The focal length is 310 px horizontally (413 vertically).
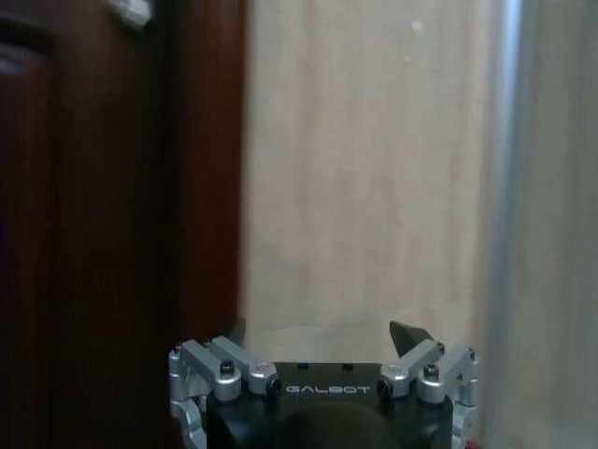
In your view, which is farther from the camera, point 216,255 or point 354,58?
point 354,58

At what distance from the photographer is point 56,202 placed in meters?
0.367

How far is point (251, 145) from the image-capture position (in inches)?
14.84

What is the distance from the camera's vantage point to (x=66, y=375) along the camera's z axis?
0.382 meters

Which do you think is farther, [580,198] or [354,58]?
[580,198]

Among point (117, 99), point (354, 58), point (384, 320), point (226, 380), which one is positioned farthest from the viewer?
point (384, 320)

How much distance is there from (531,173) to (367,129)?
346 mm

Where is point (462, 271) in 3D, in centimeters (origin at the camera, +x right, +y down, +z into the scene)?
(30.5, 6.7, 58.6)

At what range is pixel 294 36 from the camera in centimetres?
39.6

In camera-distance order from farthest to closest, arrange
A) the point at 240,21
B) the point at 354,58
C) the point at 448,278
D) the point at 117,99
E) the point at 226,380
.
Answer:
the point at 448,278 → the point at 354,58 → the point at 117,99 → the point at 240,21 → the point at 226,380

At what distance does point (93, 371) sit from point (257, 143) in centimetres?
30.8

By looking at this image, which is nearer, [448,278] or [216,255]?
[216,255]

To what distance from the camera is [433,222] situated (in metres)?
0.540

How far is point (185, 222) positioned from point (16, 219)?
0.190 metres

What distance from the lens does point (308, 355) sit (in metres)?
0.434

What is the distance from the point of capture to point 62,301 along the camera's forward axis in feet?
1.232

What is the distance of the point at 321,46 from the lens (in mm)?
416

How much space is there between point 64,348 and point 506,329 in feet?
2.350

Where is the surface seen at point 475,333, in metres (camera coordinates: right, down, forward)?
(0.341, 0.162, 0.607)

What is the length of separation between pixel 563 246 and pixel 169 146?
64.3 cm

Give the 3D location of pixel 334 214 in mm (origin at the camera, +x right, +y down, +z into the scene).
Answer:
(43, -12, 441)

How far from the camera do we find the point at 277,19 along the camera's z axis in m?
0.384

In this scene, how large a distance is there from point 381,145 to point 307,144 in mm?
131
